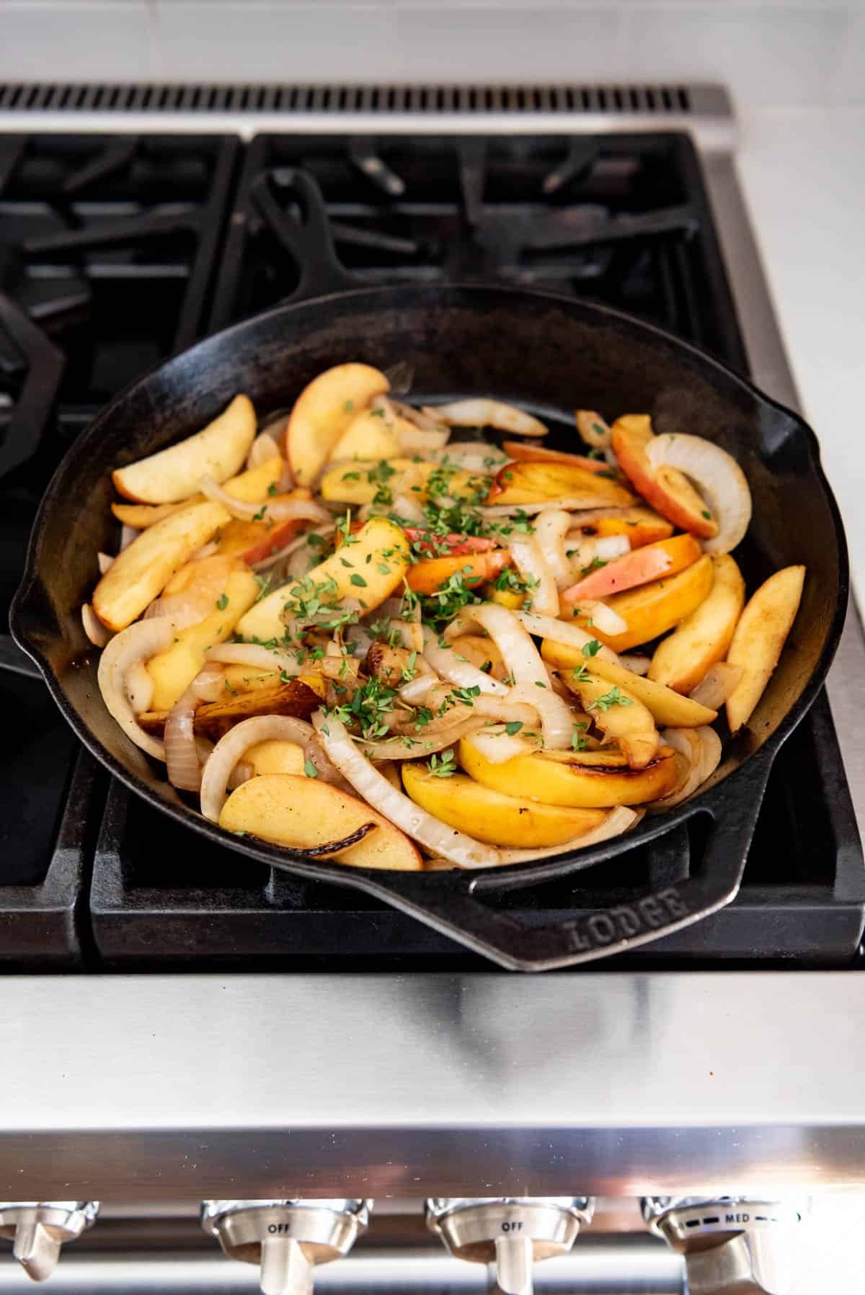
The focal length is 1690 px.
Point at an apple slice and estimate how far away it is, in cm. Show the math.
Position in the image: (571, 776)
Opposite edges: (462, 765), (672, 783)
Apparent size = sqrt((672 - 462)^2 + (783 - 765)^2) = 211 px
True size: about 7.8 cm
Distance = focal length * true size / apparent size = 1690 * 7.8 / 211 = 62.5 cm
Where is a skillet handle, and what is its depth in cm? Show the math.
Position in the image: (595, 925)
Opposite edges: (428, 925), (743, 858)
Apparent size = sqrt((743 - 428)^2 + (925 - 858)^2) = 322 px
True size: about 10.5 cm
Distance = focal length * true size / apparent size = 1690 * 10.5 / 322 = 55.1 cm
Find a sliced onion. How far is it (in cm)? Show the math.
Position in the image: (398, 801)
Opposite edges: (313, 723), (490, 866)
Apparent size = sqrt((490 - 313)^2 + (866 - 723)^2) = 228 px
True size: about 8.4 cm
Distance = focal length * true size / apparent size = 1690 * 8.4 / 228 = 62.3 cm
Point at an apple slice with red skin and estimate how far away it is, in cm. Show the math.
Position in the image: (636, 569)
Opposite edges: (561, 597), (698, 544)
Apparent size = sqrt((698 - 561)^2 + (597 - 544)^2) = 147 px
True size: about 6.1 cm
Distance = focal length * true size / apparent size = 1690 * 6.1 / 147 = 70.1 cm
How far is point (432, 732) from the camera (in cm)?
64.9
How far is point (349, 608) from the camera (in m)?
0.685
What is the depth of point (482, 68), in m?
0.965
